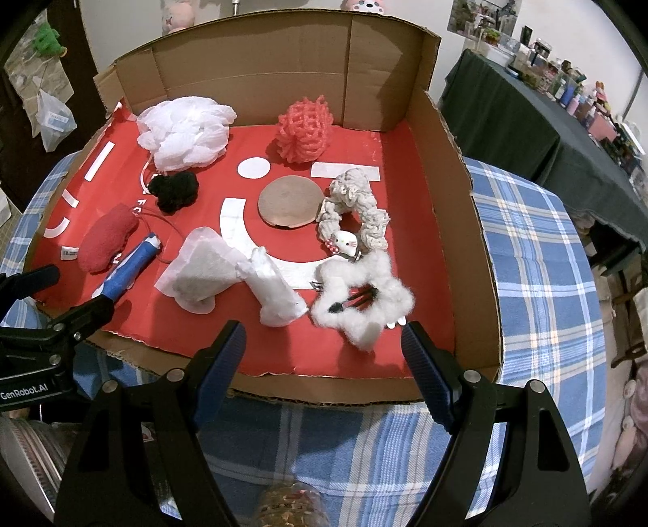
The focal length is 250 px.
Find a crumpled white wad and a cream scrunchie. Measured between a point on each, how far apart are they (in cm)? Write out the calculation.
Crumpled white wad: at (275, 292), depth ≈ 14.2 cm
Cream scrunchie: at (359, 207), depth ≈ 16.0 cm
Offset in the image plane ≈ 7.4 cm
Depth offset = 16.0 - 14.2 = 1.8 cm
Total distance = sqrt(offset in the image plane^2 + depth offset^2) = sqrt(7.4^2 + 1.8^2) = 7.6 cm
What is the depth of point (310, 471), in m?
0.113
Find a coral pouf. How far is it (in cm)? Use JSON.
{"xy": [304, 132], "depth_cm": 18.2}
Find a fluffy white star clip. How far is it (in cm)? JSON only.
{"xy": [365, 308], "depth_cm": 15.6}
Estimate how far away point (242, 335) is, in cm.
10.4
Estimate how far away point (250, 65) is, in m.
0.190
